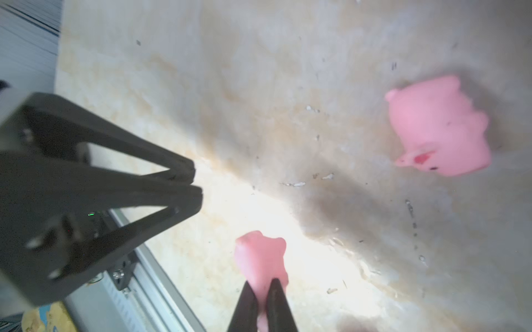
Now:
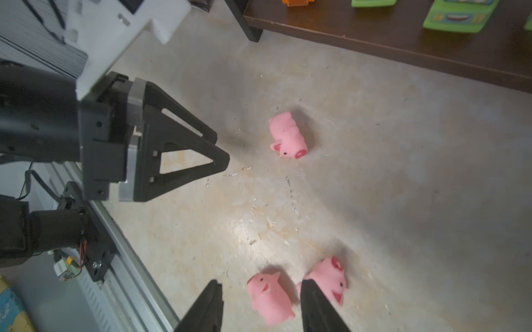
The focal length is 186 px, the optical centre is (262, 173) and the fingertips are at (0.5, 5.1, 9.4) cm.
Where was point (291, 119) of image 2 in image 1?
[459, 94]
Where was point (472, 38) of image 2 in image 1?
out of view
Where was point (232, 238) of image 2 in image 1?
[296, 278]
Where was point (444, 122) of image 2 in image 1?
out of view
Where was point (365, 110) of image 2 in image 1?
out of view
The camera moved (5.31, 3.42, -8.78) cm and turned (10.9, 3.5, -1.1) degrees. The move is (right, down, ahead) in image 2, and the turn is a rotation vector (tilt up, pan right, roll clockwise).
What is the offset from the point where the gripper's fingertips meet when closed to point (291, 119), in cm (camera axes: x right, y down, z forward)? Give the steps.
In image 1: (459, 94)
Lens distortion: small
Corrected for the turn = (459, 94) rotated by (-10.9, -3.5, 1.1) degrees = (428, 139)
Disparity in x = 428 - 291 = 137 px
Pixels from centre = 428 - 262 = 166 px
Depth = (focal length · move right - pixels from centre · move ahead) / disparity = (186 · 5.31 - 166 · (-8.78)) / 137 = (987.66 - (-1457.48)) / 137 = 2445.14 / 137 = 17.8 cm
Right of the camera ≈ 2.8 cm
Down from the camera ≈ -4.9 cm
Offset = (right, down, depth) - fingertips = (2.8, -4.9, 17.8) - (0.5, 5.1, 9.4) = (2.3, -10.0, 8.4) cm
Would the fingertips close on that exact spot? no
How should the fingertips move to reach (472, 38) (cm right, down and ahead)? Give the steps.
In image 1: out of view, so can't triangulate
Depth by eye ≈ 11.2 cm
Right of the camera ≈ 12.6 cm
Down from the camera ≈ -7.7 cm
Offset = (right, down, depth) - fingertips = (12.6, -7.7, 11.2) - (0.5, 5.1, 9.4) = (12.1, -12.8, 1.8) cm
Would the fingertips close on that exact spot? no
